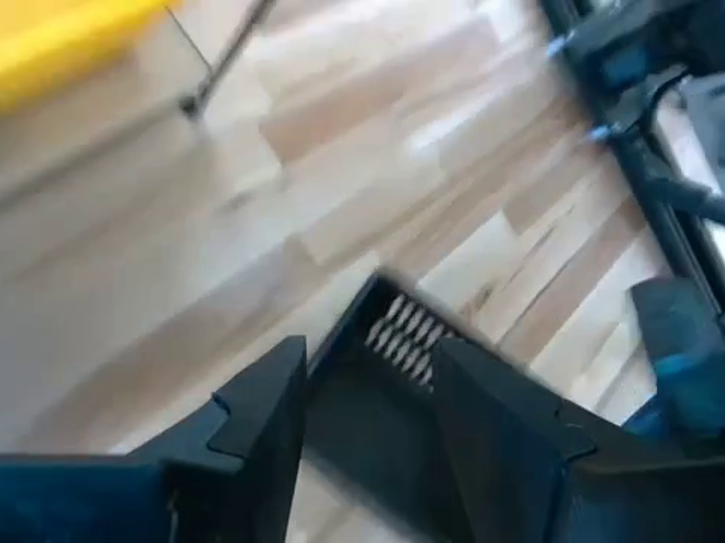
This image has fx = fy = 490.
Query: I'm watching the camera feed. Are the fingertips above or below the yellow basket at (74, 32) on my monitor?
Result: below
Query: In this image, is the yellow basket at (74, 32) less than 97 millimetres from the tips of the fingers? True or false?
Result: false
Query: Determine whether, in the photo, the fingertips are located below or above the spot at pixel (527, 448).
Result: above
